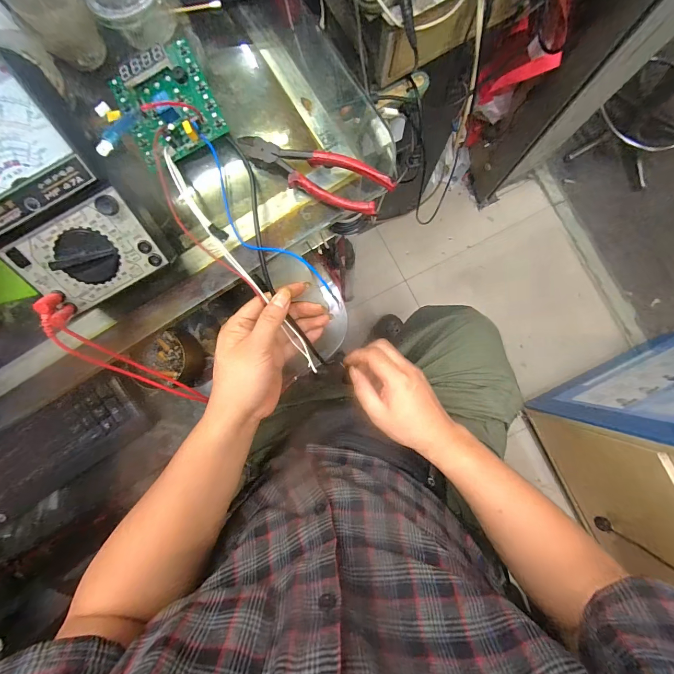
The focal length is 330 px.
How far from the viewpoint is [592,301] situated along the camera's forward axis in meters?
1.15

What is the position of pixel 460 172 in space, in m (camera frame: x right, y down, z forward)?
(0.437, -0.585, 1.177)

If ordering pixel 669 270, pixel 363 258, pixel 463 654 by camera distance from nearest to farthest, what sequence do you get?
pixel 463 654
pixel 363 258
pixel 669 270

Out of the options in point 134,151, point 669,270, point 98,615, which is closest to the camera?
point 98,615

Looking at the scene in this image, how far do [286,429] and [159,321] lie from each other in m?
0.29

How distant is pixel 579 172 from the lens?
1.47m

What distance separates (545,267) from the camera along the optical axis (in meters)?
1.19

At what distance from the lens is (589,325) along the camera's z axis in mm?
1128

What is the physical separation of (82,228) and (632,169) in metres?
1.81

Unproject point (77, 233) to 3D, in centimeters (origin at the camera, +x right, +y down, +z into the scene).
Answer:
(-21.4, -8.5, 27.3)

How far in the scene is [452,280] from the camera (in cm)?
114.0

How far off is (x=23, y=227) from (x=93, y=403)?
0.26 meters

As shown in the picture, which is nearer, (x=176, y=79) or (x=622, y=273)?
(x=176, y=79)

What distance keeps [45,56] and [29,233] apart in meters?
0.21

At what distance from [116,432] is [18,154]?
338 millimetres

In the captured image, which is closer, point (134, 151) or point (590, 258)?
point (134, 151)

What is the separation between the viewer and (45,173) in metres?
0.24

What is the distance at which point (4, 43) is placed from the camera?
12.42 inches

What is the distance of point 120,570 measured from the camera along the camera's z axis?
295 mm

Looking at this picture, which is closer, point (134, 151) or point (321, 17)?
point (134, 151)

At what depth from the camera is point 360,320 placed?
111.1 cm

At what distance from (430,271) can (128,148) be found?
1.02 m

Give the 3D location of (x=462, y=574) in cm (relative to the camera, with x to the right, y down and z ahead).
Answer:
(11.2, 21.4, 29.7)
